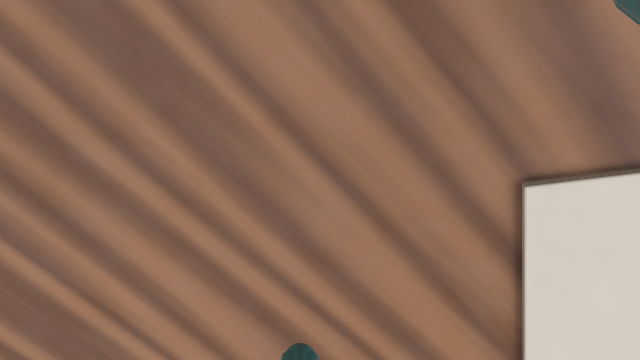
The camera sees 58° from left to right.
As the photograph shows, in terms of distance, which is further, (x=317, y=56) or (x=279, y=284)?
(x=279, y=284)

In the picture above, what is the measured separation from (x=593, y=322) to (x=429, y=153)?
19.2cm

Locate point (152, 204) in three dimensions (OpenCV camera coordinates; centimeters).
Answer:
(-11.8, 1.7, 40.4)

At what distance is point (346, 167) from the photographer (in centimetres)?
38.0

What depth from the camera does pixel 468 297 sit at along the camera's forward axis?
43.4cm

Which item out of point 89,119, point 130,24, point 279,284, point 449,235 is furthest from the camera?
point 279,284

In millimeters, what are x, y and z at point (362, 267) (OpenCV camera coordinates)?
(31, 65, 424)

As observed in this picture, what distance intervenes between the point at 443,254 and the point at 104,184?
9.62 inches

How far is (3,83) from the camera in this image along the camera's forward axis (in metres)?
0.36

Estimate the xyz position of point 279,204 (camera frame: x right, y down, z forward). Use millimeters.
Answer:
(-28, 17, 398)

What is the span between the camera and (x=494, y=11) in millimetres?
322

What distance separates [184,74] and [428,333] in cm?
27.3

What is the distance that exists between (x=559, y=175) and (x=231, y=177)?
0.712ft

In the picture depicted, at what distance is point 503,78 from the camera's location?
0.34 m

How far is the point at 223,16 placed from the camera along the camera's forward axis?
0.33 metres

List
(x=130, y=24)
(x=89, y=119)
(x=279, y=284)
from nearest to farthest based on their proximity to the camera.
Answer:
(x=130, y=24)
(x=89, y=119)
(x=279, y=284)

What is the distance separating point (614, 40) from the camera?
327 millimetres

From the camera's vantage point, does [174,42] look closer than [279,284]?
Yes

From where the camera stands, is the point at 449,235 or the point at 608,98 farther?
the point at 449,235

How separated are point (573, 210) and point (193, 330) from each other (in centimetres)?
30.3

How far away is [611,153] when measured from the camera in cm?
36.4

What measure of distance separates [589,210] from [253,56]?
0.786ft

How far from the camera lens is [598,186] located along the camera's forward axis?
1.208 ft
